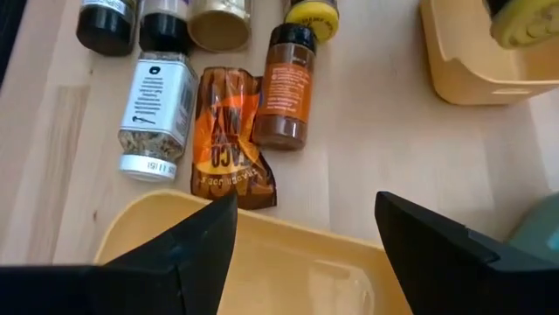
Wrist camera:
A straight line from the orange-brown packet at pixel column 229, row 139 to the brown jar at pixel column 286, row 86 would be 64mm long.
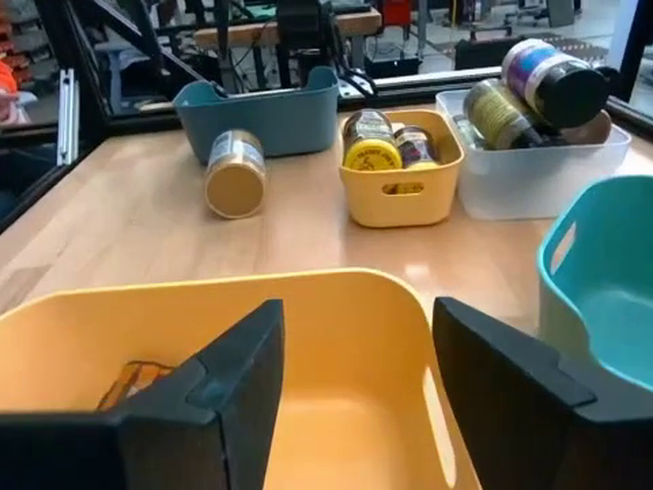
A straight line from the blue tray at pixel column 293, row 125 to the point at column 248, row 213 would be 155mm long.
